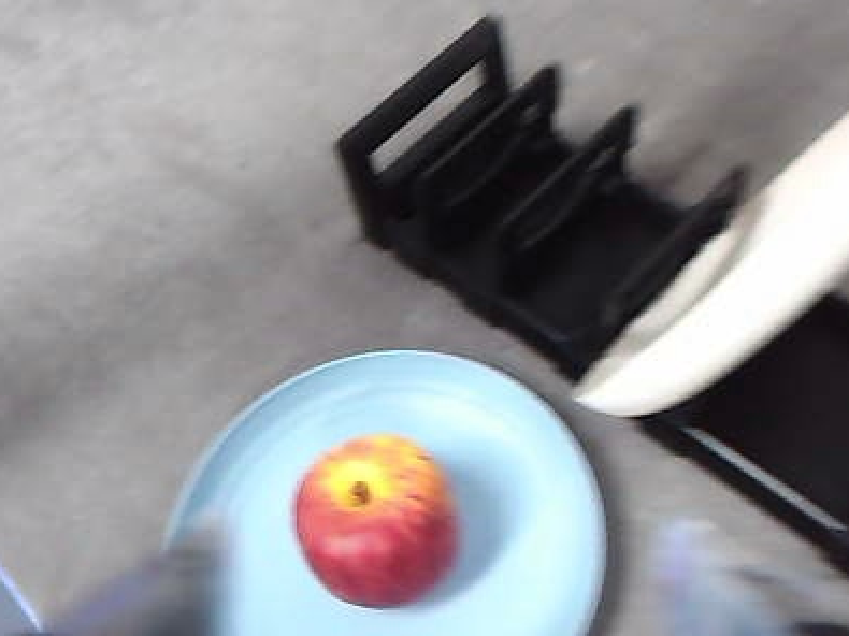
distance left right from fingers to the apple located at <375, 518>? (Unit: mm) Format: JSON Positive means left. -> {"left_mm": 30}
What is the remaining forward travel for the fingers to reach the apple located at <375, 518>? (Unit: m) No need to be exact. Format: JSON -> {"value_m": 0.23}
